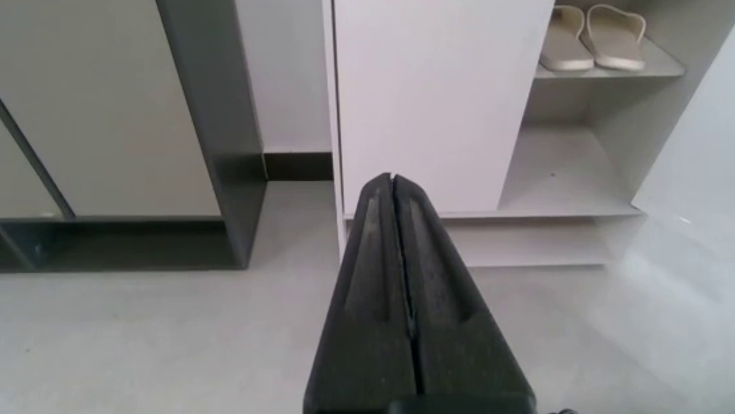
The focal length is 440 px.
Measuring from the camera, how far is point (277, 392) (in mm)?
707

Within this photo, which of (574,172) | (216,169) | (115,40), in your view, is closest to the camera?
(115,40)

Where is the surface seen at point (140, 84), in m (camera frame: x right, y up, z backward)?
(-0.308, 0.165, -0.588)

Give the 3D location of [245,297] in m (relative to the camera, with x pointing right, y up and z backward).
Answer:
(-0.235, -0.174, -0.837)

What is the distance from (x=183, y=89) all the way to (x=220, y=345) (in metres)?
0.438

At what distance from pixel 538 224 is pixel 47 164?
89.8 centimetres

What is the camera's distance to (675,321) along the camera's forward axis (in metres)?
0.814

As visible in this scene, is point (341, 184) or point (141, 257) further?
point (141, 257)

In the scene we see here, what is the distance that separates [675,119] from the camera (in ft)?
2.256

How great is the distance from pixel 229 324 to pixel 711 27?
2.903 ft

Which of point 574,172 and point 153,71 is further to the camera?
point 574,172

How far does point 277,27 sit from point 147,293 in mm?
574

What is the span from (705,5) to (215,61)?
0.728m

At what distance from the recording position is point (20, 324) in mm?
795

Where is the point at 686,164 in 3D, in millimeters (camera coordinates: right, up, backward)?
(495, 66, -698)

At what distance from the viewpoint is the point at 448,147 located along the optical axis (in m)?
0.682

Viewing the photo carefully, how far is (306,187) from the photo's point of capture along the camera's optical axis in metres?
1.051

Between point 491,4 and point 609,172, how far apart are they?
49.4 cm

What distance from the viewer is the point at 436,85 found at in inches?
24.00

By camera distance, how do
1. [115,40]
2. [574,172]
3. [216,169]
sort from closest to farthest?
[115,40] < [216,169] < [574,172]

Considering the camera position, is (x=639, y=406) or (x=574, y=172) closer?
(x=639, y=406)

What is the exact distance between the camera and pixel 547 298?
84.4 centimetres

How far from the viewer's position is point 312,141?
1032 millimetres
